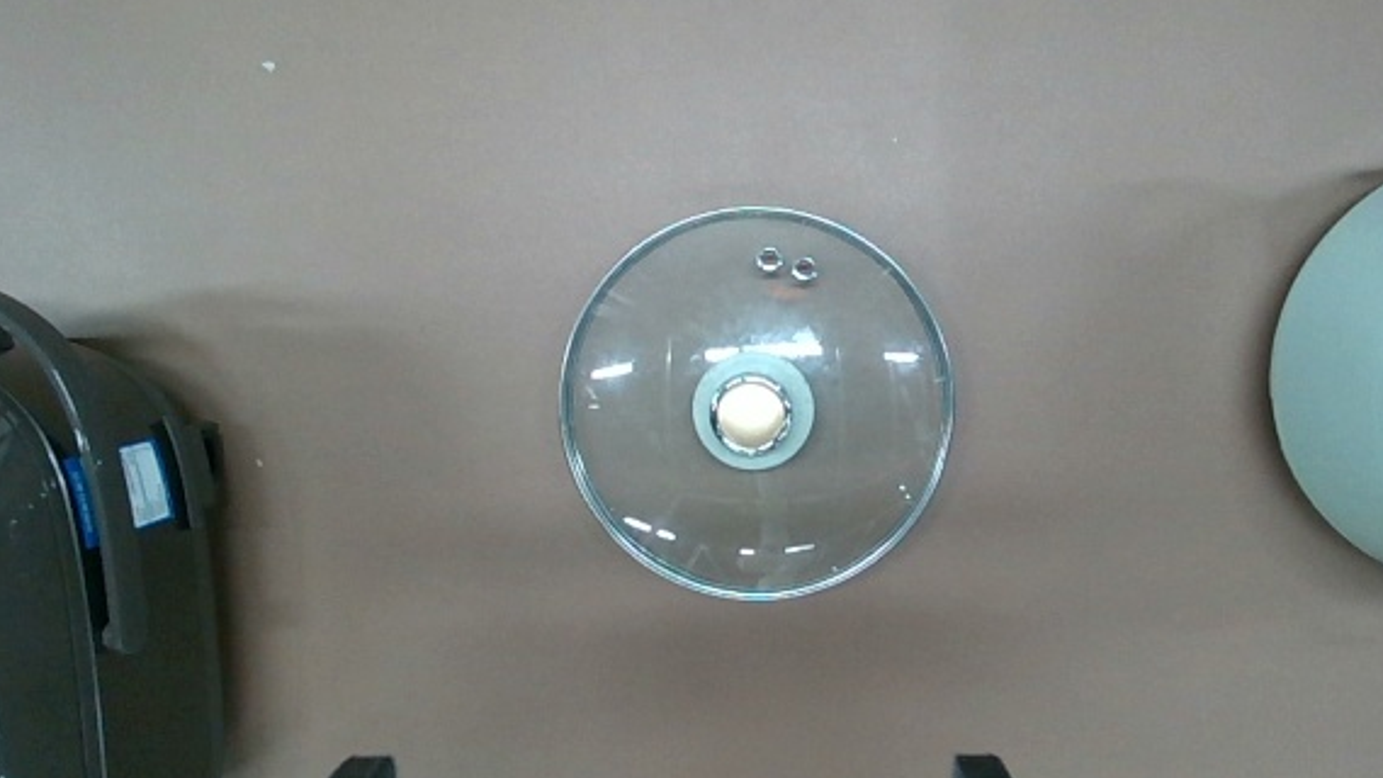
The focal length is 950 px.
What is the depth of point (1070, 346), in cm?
56.2
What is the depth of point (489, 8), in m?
0.554
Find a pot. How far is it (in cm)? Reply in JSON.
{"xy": [1376, 399], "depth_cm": 44.8}
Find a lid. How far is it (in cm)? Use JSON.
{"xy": [757, 404], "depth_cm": 51.7}
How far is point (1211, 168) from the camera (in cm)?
54.6
